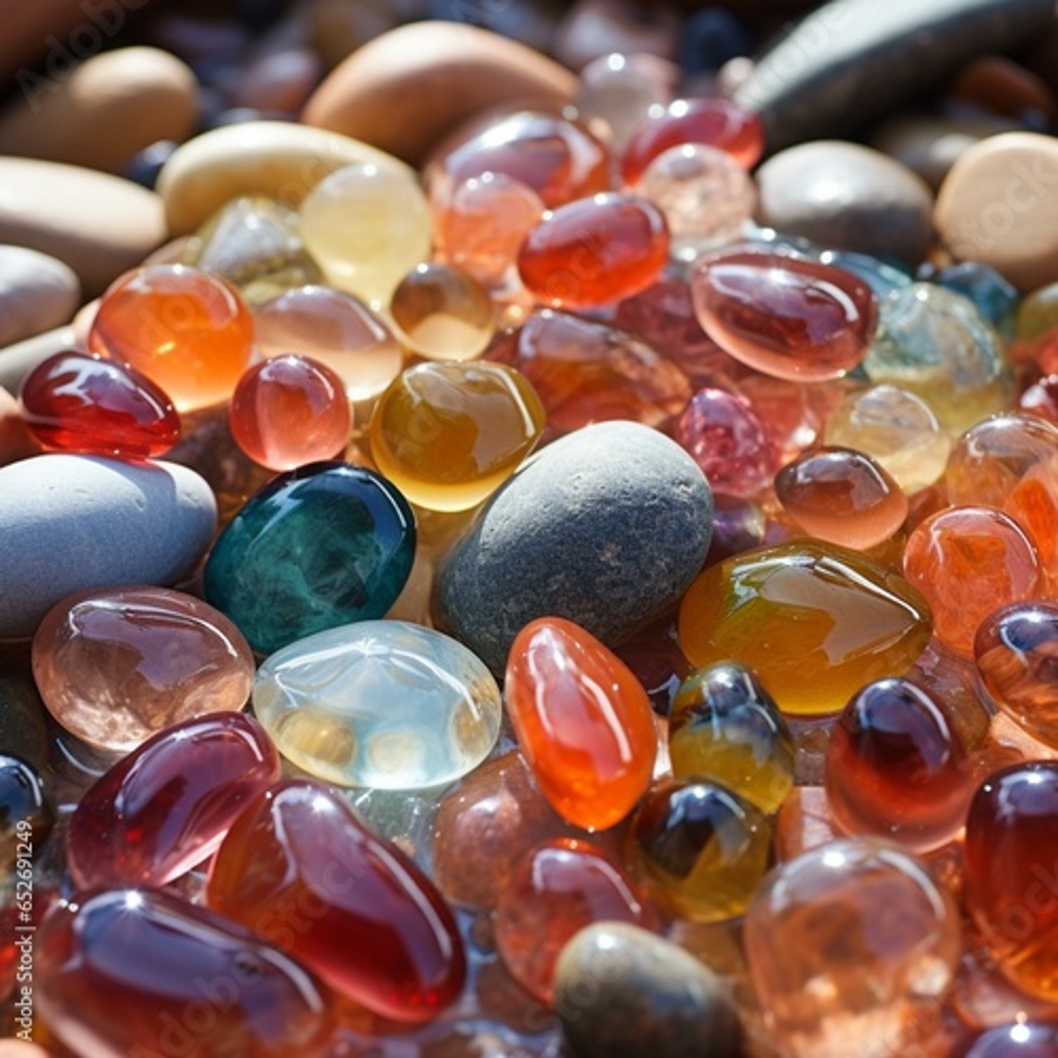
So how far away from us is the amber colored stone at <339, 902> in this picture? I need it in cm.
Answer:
15.9 cm
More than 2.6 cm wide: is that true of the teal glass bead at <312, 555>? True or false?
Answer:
false
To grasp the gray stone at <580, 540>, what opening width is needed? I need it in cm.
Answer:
1.8 cm
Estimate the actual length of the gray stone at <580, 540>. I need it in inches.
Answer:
1.1 in
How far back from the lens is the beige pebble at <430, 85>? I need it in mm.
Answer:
265 mm
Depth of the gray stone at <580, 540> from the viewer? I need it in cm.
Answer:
18.7 cm
